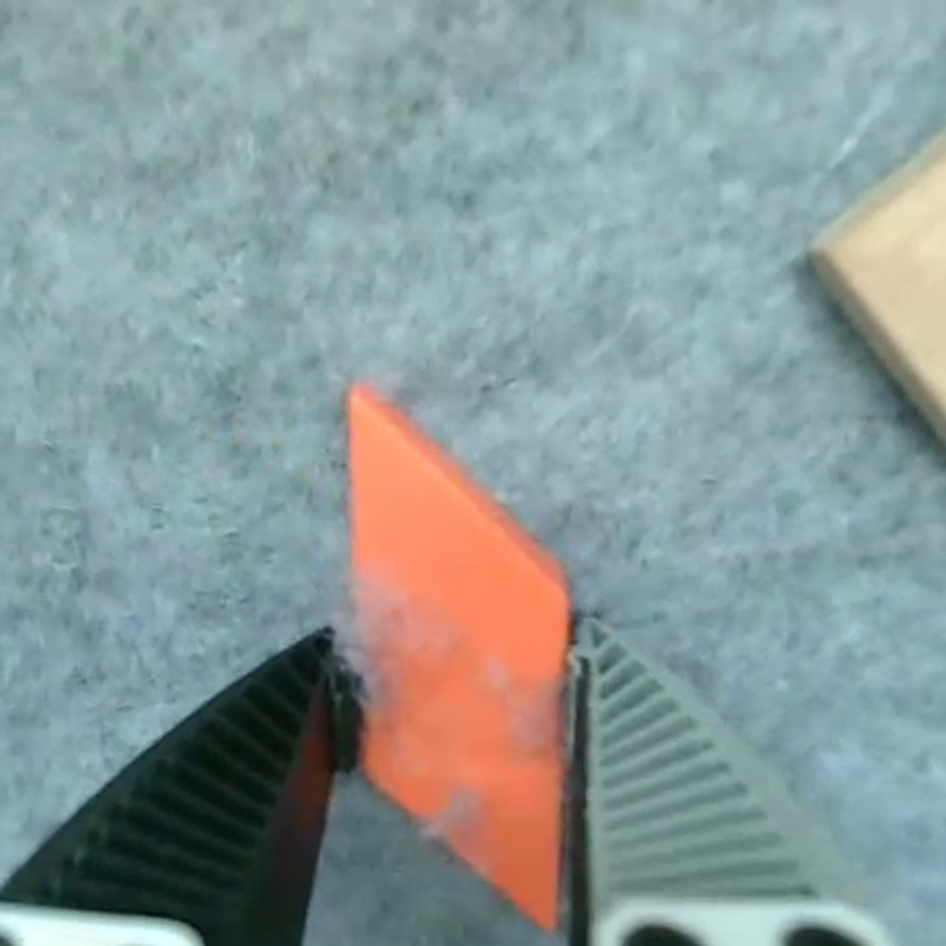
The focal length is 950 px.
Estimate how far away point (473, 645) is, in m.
0.116
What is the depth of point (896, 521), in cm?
11.4
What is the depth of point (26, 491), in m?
0.121
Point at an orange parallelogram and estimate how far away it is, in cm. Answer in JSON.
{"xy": [460, 601], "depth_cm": 11.5}
